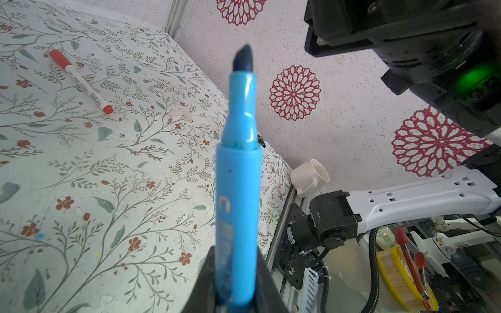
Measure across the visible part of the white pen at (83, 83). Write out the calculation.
Actual size ~ 15.0 cm
Edges: (51, 50), (111, 112)
Size in the image = sqrt((111 - 51)**2 + (112 - 50)**2) = 86 px
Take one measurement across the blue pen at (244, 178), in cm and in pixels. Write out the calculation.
Actual size ~ 1.4 cm
Edges: (216, 178), (260, 179)
Size in the image = sqrt((260 - 216)**2 + (179 - 178)**2) = 44 px
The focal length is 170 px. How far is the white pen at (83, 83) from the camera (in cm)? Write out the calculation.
Depth = focal length * actual size / size in the image = 170 * 15.0 / 86 = 29.7 cm
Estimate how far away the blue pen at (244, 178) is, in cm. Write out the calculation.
Depth = focal length * actual size / size in the image = 170 * 1.4 / 44 = 5.4 cm
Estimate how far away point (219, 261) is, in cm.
6.2
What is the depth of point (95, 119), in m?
0.305
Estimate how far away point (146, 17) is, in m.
0.620
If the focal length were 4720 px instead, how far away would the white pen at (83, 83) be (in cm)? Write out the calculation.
Depth = focal length * actual size / size in the image = 4720 * 15.0 / 86 = 823.3 cm
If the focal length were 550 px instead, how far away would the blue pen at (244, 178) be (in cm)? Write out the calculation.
Depth = focal length * actual size / size in the image = 550 * 1.4 / 44 = 17.5 cm
